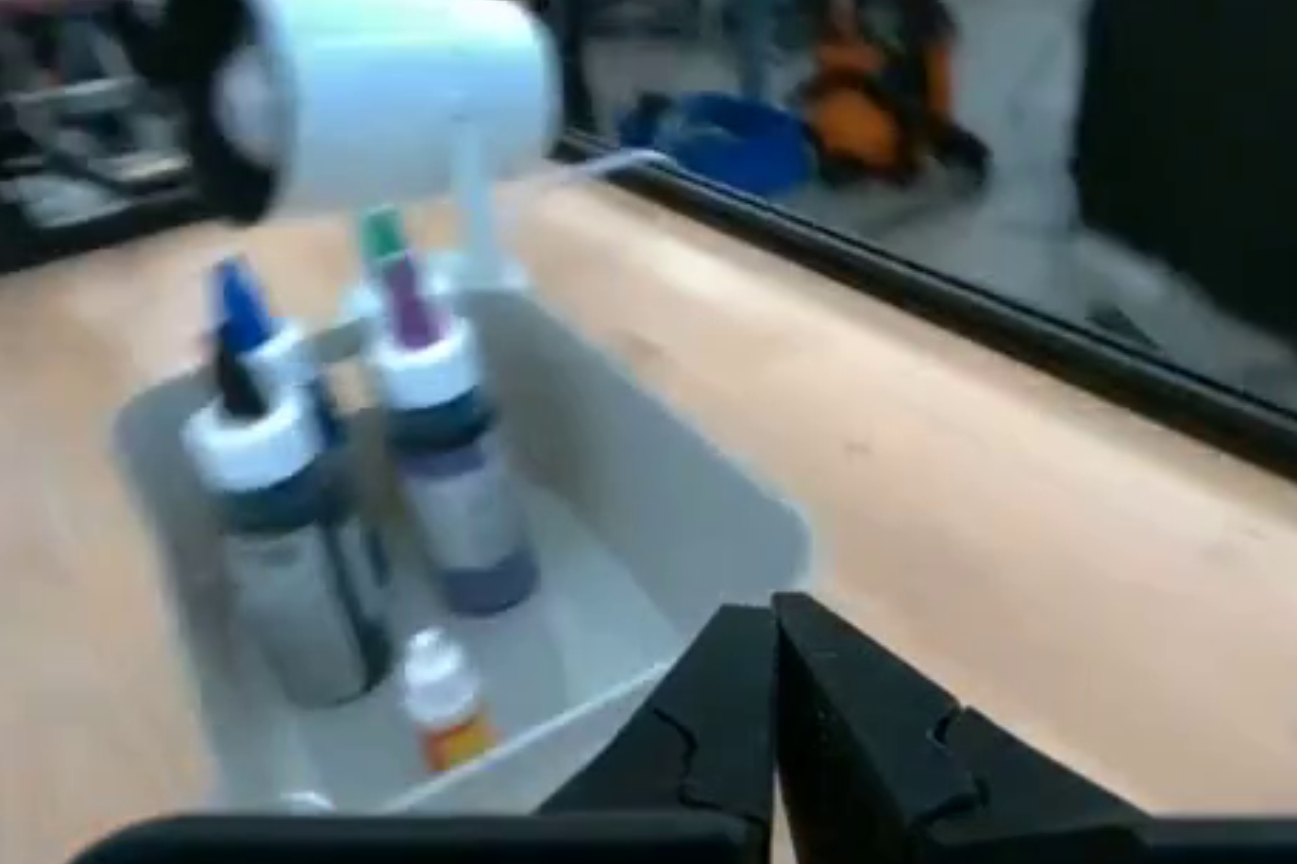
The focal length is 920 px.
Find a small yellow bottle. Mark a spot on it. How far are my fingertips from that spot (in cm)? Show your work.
Where the fingertips would meet: at (772, 625), depth ≈ 10.9 cm
Small yellow bottle: at (446, 715), depth ≈ 23.8 cm
Forward = object depth - fingertip depth = 23.8 - 10.9 = 12.9 cm
Right of the fingertips ≈ -7.2 cm
Down from the fingertips ≈ 4.5 cm
Straight-line distance = √(forward² + right² + down²) = √(12.9² + (-7.2)² + 4.5²) = 15.4 cm
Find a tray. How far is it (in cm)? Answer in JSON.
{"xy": [666, 536], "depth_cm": 28.0}
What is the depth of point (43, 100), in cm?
59.1
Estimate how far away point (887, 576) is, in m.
0.307
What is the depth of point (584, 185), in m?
0.616
